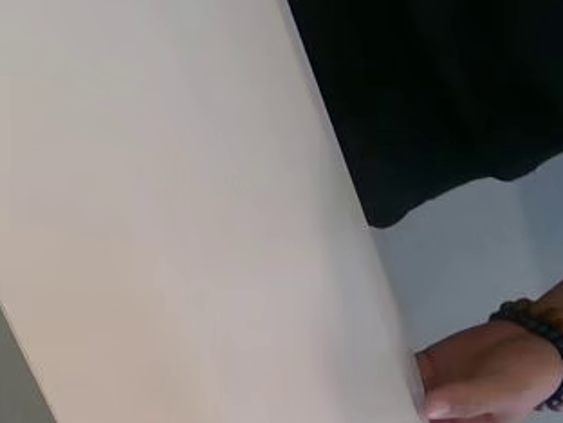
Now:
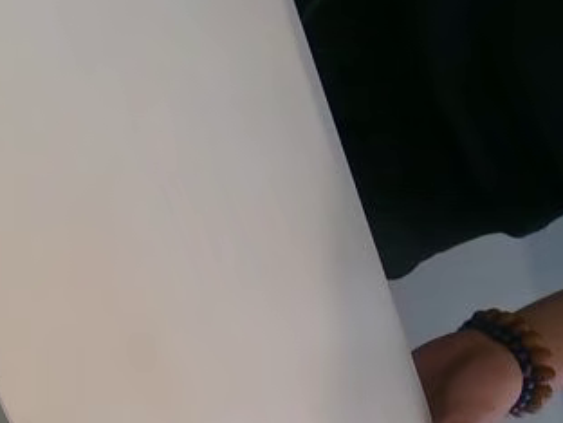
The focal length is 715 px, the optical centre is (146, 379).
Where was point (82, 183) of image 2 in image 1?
[56, 75]
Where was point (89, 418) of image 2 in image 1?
[69, 288]
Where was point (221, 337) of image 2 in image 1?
[199, 236]
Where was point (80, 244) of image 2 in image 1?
[56, 131]
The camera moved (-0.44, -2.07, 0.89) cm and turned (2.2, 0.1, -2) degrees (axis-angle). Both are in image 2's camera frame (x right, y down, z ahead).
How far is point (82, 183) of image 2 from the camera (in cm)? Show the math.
Match in image 1: (56, 75)
Lens distortion: small
Without the rotation = (56, 75) rotated by (-2.2, -0.1, 2) degrees = (66, 104)
Parallax in y = 104 - 183 = -79 px
Pixels from centre = 104 - 379 = -275 px
Depth = (focal length × move down - pixels from centre × move ahead) / parallax = (715 × (-2.07) - (-275) × 0.89) / (-79) = (-1480.05 - (-244.75)) / (-79) = -1235.3 / (-79) = 15.6 cm
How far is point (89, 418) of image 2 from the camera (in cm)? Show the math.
Match in image 1: (69, 288)
Lens distortion: small
Without the rotation = (69, 288) rotated by (-2.2, -0.1, 2) degrees = (71, 313)
Parallax in y = 313 - 418 = -105 px
Pixels from centre = 313 - 379 = -66 px
Depth = (focal length × move down - pixels from centre × move ahead) / parallax = (715 × (-2.07) - (-66) × 0.89) / (-105) = (-1480.05 - (-58.74)) / (-105) = -1421.31 / (-105) = 13.5 cm
